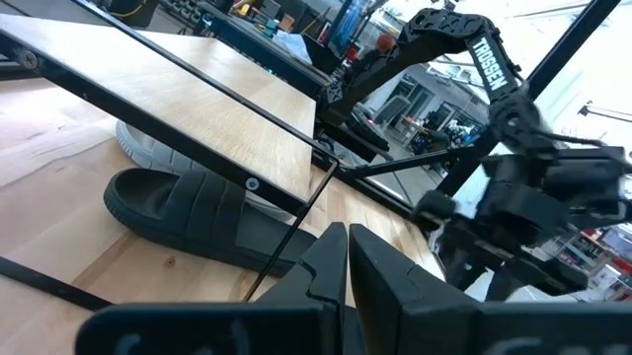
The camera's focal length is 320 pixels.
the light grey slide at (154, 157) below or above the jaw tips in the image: Above.
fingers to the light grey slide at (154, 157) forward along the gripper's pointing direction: 207 millimeters.
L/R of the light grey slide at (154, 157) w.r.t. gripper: Left.
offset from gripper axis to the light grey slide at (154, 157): Left by 174 millimeters, then down by 31 millimeters.
